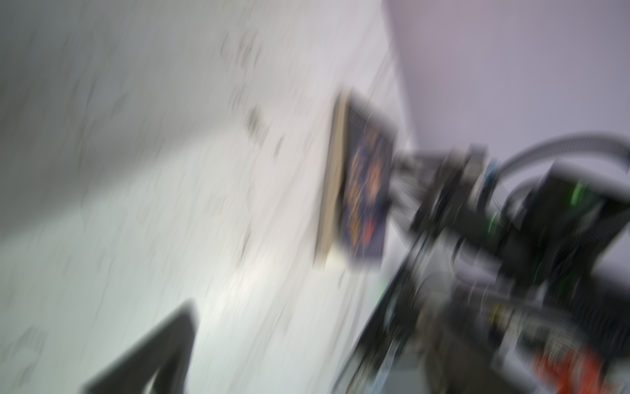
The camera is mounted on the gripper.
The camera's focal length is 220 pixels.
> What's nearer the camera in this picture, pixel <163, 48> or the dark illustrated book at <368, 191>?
pixel <163, 48>
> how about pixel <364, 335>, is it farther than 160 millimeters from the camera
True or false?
true
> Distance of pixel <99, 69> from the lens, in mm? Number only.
149
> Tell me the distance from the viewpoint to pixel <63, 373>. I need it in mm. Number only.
138
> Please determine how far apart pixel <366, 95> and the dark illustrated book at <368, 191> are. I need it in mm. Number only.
149
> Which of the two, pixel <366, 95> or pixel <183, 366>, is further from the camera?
pixel <366, 95>
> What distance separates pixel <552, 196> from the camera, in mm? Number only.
238
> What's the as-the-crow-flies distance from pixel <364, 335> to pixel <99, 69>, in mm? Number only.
421
